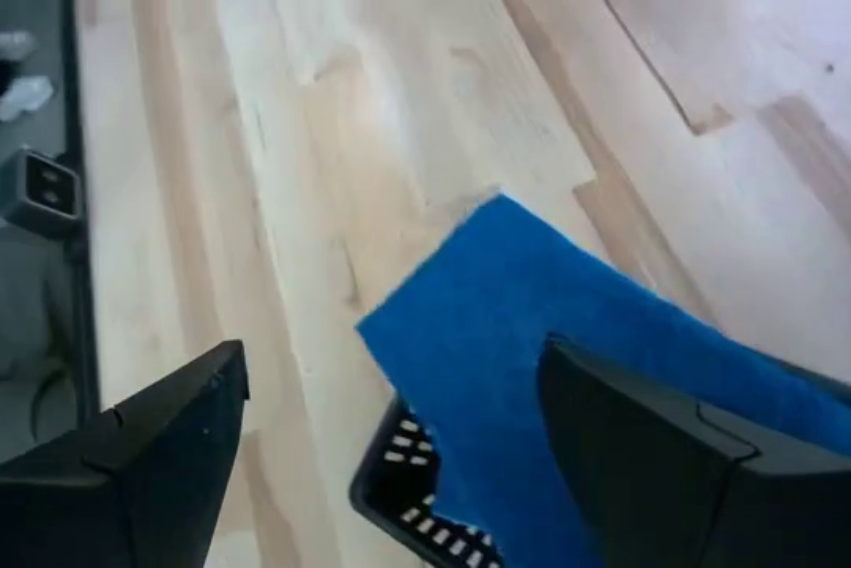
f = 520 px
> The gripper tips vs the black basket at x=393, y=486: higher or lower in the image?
higher
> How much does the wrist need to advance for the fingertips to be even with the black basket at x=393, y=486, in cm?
6.6
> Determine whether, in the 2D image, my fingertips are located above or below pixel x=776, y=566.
above
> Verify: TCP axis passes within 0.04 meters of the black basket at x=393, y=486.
no
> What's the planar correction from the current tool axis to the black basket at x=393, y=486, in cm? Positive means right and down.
0.6, 9.1
